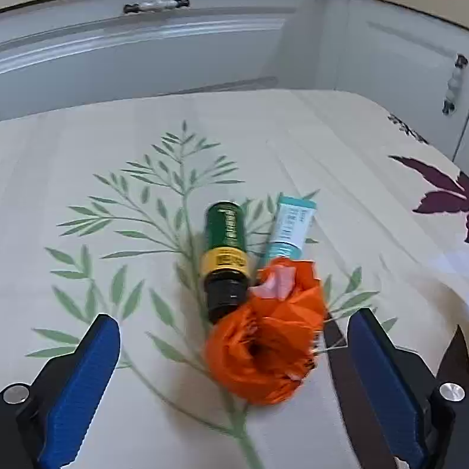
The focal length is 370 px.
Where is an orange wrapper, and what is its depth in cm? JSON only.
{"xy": [258, 353], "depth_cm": 13.0}
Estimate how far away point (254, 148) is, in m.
0.299
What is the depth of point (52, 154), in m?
0.283
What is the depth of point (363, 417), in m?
0.134
